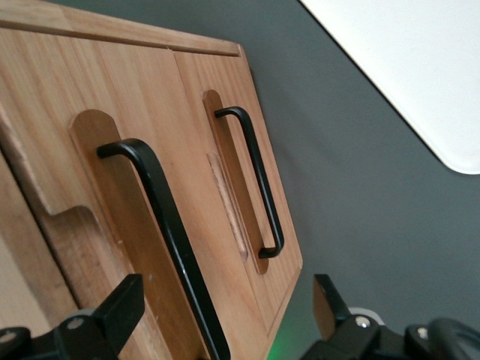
Prompt: how far the bottom drawer seen at (x=233, y=150) from gripper fingers
Answer in mm. Leave out the unit.
Response: 170

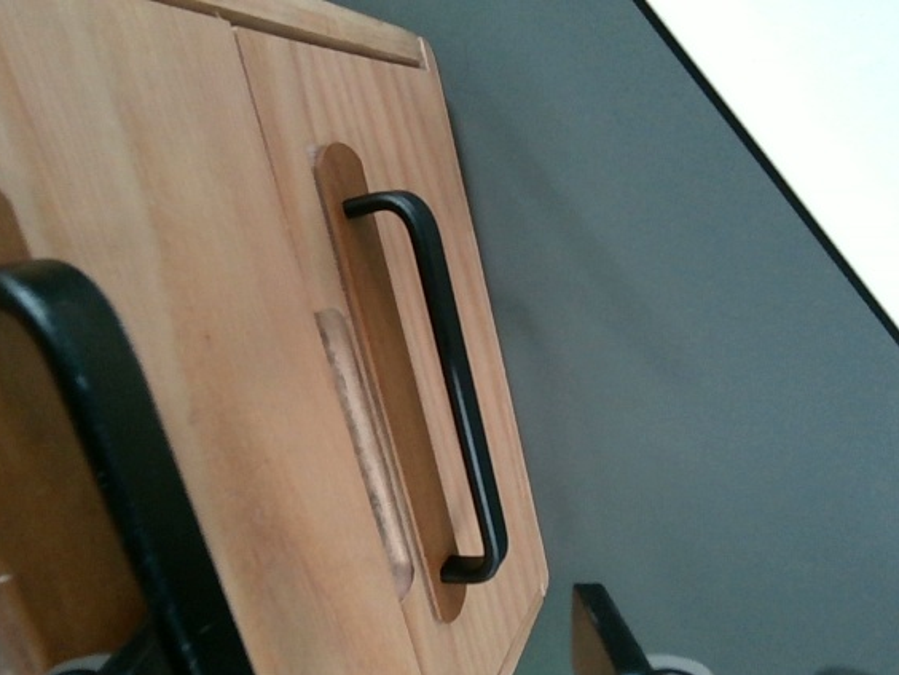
Prompt: how far the thin dark bar handle seen at (x=82, y=415) from gripper fingers
Answer in mm. Leave out the unit.
Response: 87

